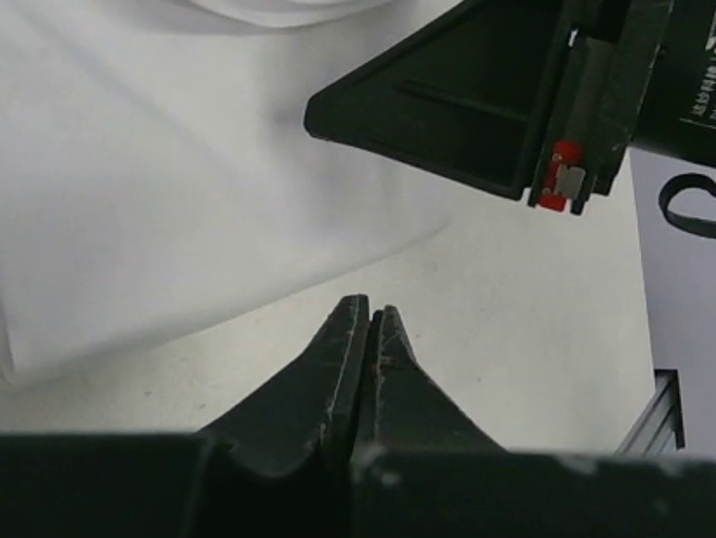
(1) Is the point at (690, 361) nearer to the camera than the point at (77, 37), or the other way round?
Solution: The point at (77, 37).
(2) Compute the depth of the point at (612, 378) in camera coordinates. [cm] Roughly is fine. Write numbers in words.
Solution: Sixty-one centimetres.
(3) 40 centimetres: is the point at (46, 122) farther than that from the camera? True or false?
Solution: False.
